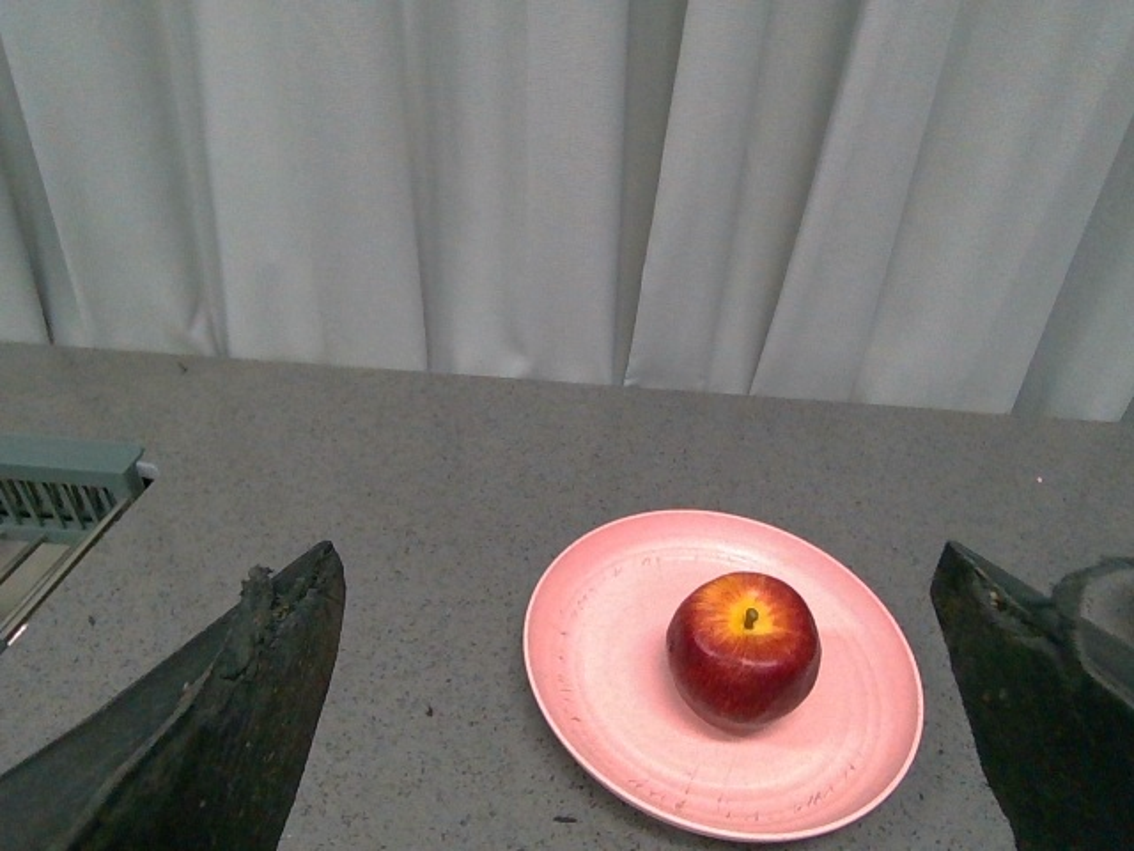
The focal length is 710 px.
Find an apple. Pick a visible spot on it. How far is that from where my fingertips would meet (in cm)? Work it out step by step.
Where the fingertips would meet: pixel (637, 564), depth ≈ 10.2 cm
Apple: pixel (745, 649), depth ≈ 35.4 cm
Ahead = object depth - fingertip depth = 35.4 - 10.2 = 25.2 cm
Right of the fingertips ≈ 7.9 cm
Down from the fingertips ≈ 8.9 cm
Total distance = sqrt(ahead^2 + right^2 + down^2) = sqrt(25.2^2 + 7.9^2 + 8.9^2) = 27.9 cm
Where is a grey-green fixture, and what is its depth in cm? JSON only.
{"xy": [62, 497], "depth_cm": 58.2}
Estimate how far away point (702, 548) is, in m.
0.497
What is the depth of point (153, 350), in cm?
73.9
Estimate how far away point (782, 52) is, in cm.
55.3
